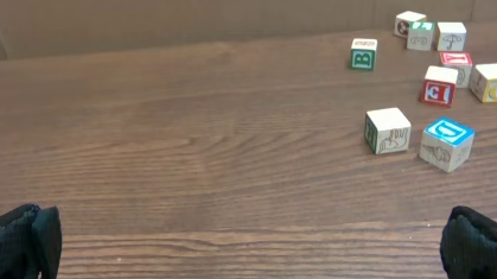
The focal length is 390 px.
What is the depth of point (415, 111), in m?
0.405
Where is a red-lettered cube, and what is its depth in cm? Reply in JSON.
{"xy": [439, 88], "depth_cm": 40.3}
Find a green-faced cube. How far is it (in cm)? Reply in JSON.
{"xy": [365, 44], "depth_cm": 48.9}
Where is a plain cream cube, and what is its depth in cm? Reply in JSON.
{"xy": [452, 31], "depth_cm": 49.6}
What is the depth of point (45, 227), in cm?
9.6
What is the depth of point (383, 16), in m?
0.603
